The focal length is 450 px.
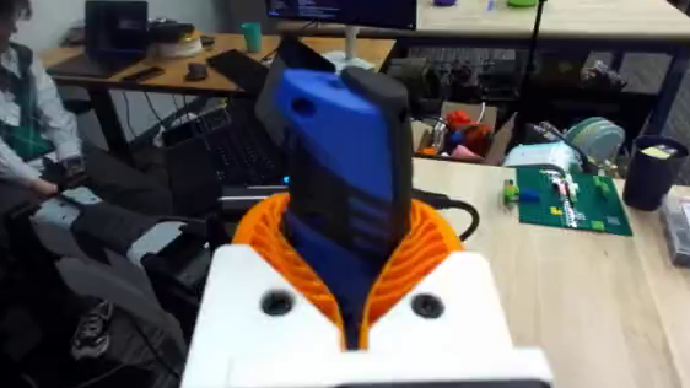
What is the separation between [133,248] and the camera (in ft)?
1.336

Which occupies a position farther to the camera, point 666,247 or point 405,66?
point 405,66

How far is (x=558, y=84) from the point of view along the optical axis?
84.42 inches

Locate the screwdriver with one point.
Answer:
(351, 179)

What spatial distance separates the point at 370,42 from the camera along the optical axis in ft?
5.982

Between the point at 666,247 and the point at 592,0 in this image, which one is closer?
the point at 666,247

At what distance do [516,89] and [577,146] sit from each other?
1.651 metres

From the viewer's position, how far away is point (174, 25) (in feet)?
5.858

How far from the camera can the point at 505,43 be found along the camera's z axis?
193.9 centimetres

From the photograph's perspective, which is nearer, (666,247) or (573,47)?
(666,247)

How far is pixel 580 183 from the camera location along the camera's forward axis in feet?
2.603

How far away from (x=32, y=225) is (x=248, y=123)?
59.4cm

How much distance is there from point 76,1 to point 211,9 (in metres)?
1.082

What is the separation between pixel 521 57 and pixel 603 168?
173.3 cm

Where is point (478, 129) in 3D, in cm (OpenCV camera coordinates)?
(33.1, -16.1, 112.2)

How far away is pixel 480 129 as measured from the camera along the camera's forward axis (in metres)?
1.121

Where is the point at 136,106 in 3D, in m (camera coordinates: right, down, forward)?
(-1.277, -0.540, 2.724)

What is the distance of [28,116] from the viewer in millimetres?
1475
